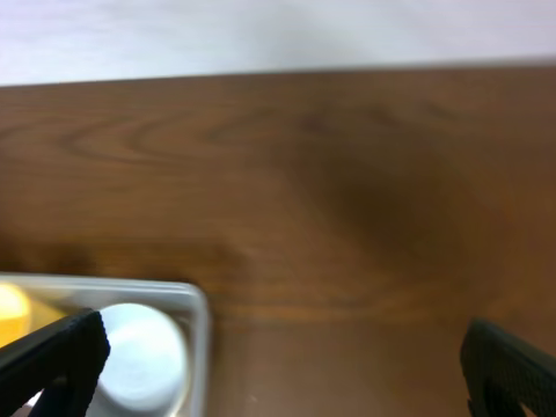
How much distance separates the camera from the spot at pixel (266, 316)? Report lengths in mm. 412
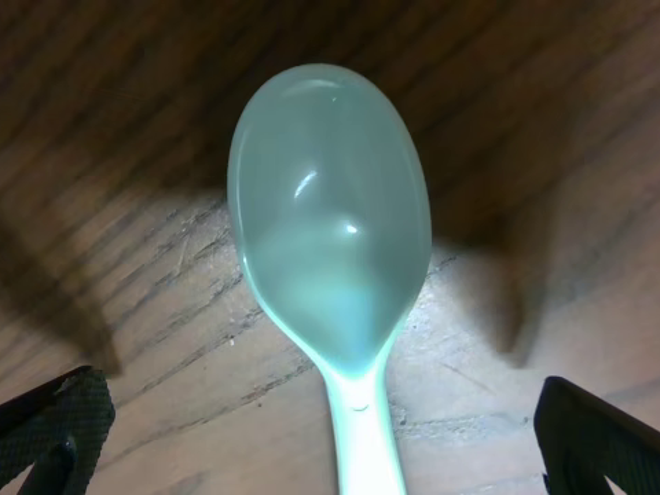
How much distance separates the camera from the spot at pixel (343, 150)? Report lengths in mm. 71
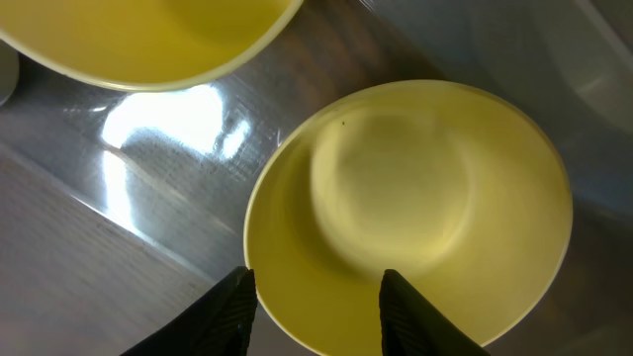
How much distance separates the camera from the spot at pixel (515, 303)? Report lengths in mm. 142
